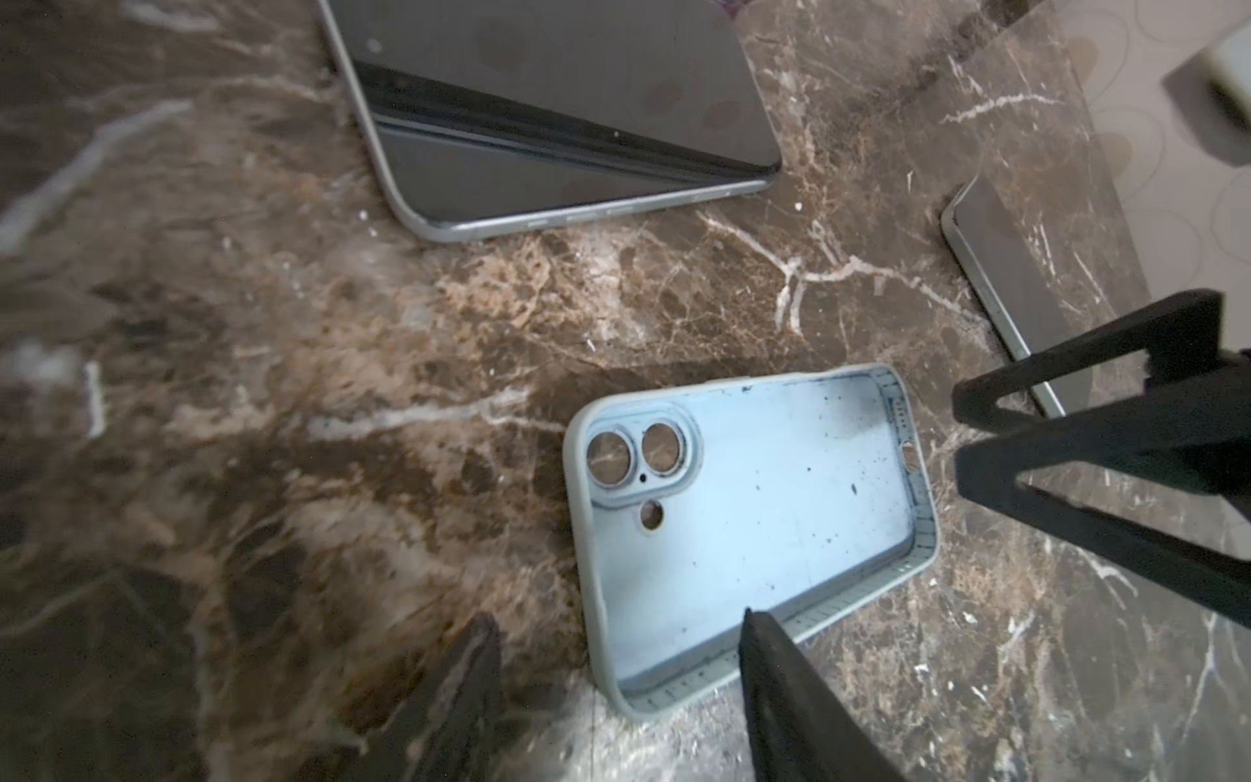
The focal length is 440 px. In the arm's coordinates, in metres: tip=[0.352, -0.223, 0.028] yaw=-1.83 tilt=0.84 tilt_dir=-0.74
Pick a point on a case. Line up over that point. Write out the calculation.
Case: at (750, 522)
Spot straight below the gripper: (590, 630)
Gap right in the picture ≈ 0.057 m
Gap up in the picture ≈ 0.022 m
Picture right, in the arm's axes = (cos(yaw), sin(yaw)) = (cos(-1.83), sin(-1.83)) = (-0.256, -0.967)
Picture up, in the arm's axes = (-sin(yaw), cos(yaw)) = (0.967, -0.256)
Move = gap right × picture right + gap up × picture up = 0.057 × (-0.256, -0.967) + 0.022 × (0.967, -0.256) = (0.007, -0.061) m
New position = tip + move = (0.352, -0.223) + (0.007, -0.061) = (0.359, -0.284) m
Length of the move = √(0.007² + (-0.061)²) = 0.061 m
Lined up before the move (within 0.02 m)? 0.061 ≥ 0.02, so no
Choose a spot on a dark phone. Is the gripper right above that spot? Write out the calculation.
Dark phone: at (561, 102)
Spot straight below the gripper: (590, 630)
Gap right in the picture ≈ -0.013 m
Gap up in the picture ≈ 0.134 m
Picture right, in the arm's axes = (cos(yaw), sin(yaw)) = (cos(-1.83), sin(-1.83)) = (-0.256, -0.967)
Picture up, in the arm's axes = (-sin(yaw), cos(yaw)) = (0.967, -0.256)
Move = gap right × picture right + gap up × picture up = -0.013 × (-0.256, -0.967) + 0.134 × (0.967, -0.256) = (0.133, -0.022) m
New position = tip + move = (0.352, -0.223) + (0.133, -0.022) = (0.485, -0.245) m
Length of the move = √(0.133² + (-0.022)²) = 0.135 m
Lined up (within 0.02 m)? 0.135 ≥ 0.02, so no
